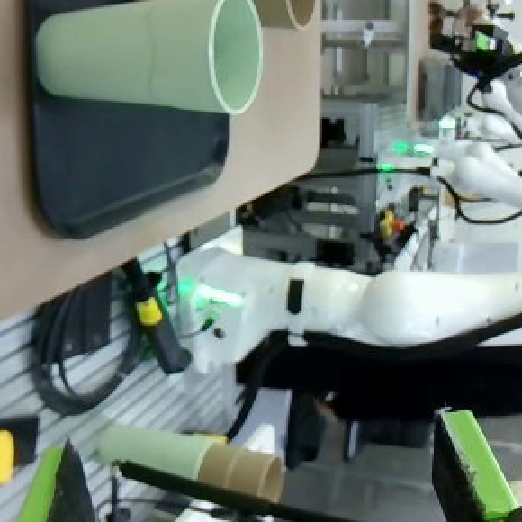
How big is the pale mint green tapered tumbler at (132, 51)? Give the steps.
Actual span: about 17.1 cm
Edge pixels: (36, 51), (261, 51)
Span in the image = 261 - 36 = 225 px
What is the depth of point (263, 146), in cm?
92.8
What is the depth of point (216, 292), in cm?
103.8
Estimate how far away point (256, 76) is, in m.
0.477
